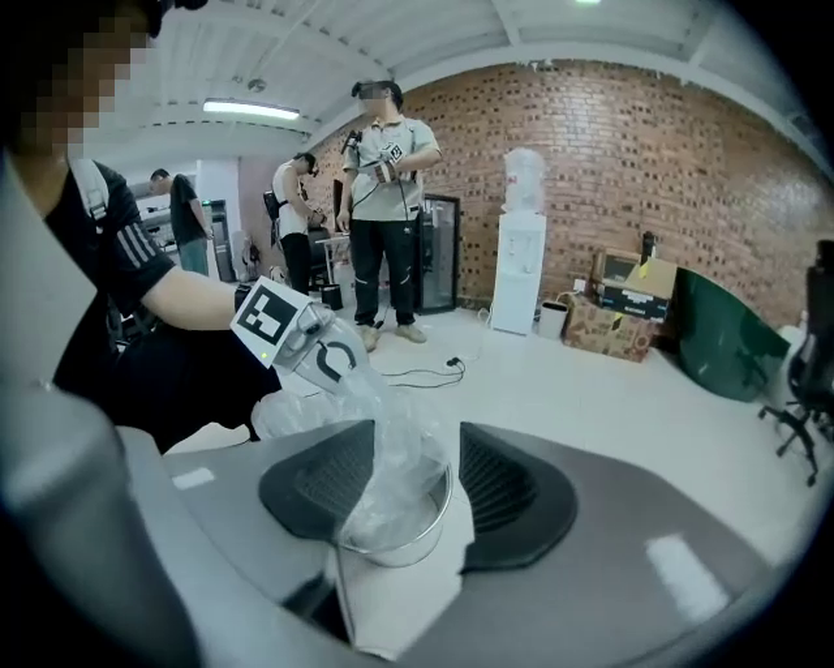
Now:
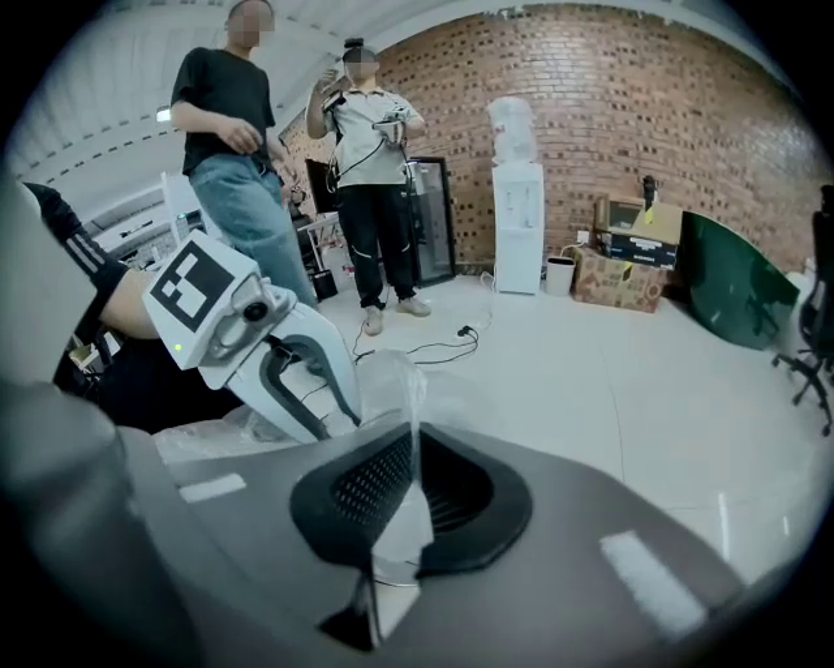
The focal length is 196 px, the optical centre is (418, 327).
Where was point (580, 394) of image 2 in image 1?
[551, 433]
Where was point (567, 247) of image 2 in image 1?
[563, 293]
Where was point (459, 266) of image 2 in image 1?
[460, 300]
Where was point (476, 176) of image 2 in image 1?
[486, 219]
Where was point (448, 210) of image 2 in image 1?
[457, 247]
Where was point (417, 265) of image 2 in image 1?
[420, 293]
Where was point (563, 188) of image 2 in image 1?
[566, 238]
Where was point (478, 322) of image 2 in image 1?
[468, 356]
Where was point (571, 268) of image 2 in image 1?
[563, 314]
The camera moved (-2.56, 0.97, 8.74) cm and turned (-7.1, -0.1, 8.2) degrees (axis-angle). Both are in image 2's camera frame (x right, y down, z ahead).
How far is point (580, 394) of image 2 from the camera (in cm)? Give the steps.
In image 1: (551, 433)
Lens distortion: too large to triangulate
Depth ≈ 56.0 cm
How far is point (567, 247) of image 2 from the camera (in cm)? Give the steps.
In image 1: (563, 293)
Lens distortion: too large to triangulate
Depth ≈ 126.5 cm
